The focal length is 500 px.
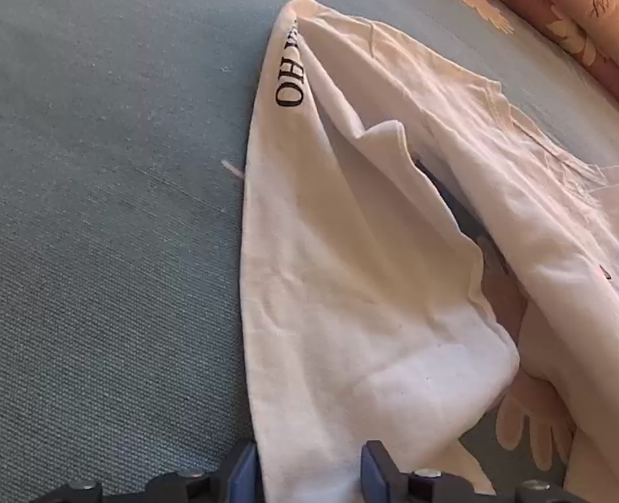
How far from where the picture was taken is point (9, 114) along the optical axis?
185 mm

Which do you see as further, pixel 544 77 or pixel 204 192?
pixel 544 77

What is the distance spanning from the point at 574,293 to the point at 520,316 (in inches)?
2.03

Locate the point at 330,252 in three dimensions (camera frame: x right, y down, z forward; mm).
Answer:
(9, 0, 206)

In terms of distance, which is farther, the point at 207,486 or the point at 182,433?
the point at 182,433

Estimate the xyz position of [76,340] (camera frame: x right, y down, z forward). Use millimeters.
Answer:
(-77, 27, 150)

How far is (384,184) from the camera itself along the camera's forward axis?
0.778ft

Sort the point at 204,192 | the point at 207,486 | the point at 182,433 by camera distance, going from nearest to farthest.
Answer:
the point at 207,486
the point at 182,433
the point at 204,192

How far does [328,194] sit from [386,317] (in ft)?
0.198

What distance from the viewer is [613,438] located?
0.602 ft

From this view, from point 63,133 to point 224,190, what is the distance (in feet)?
0.249

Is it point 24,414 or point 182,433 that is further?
point 182,433

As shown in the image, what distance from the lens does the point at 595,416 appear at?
194mm

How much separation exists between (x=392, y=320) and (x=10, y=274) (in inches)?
5.81

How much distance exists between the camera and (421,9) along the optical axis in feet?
1.613

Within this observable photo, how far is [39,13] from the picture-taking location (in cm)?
22.9

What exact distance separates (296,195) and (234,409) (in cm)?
9.6

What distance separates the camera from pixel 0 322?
14.1 cm

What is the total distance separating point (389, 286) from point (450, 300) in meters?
0.030

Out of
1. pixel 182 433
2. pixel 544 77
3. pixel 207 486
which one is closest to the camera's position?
pixel 207 486

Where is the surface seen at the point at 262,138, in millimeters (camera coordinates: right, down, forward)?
(-22, -53, 229)

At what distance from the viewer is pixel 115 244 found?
175 mm

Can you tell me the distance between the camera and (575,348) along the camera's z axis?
0.644 ft
